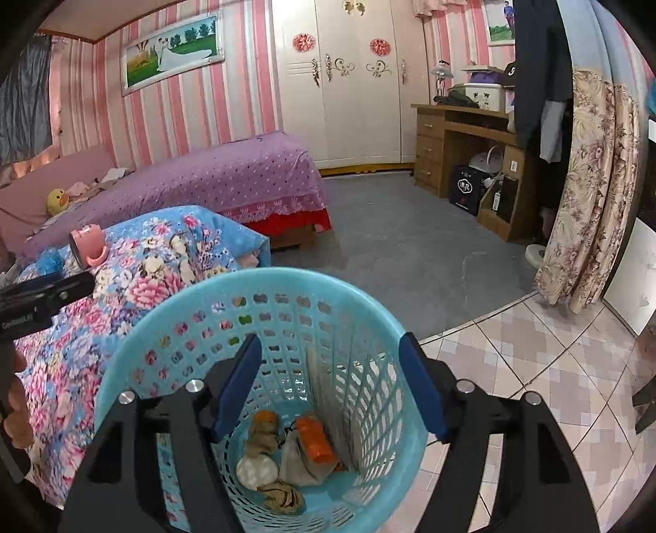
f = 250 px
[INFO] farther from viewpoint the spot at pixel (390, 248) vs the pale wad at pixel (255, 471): The spot at pixel (390, 248)
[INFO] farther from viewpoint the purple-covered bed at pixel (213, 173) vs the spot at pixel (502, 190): The spot at pixel (502, 190)
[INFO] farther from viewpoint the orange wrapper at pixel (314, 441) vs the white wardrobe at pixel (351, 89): The white wardrobe
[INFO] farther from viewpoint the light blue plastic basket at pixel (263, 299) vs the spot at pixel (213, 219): The spot at pixel (213, 219)
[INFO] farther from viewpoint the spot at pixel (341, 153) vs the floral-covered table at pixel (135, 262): The spot at pixel (341, 153)
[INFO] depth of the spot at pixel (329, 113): 2.066 m
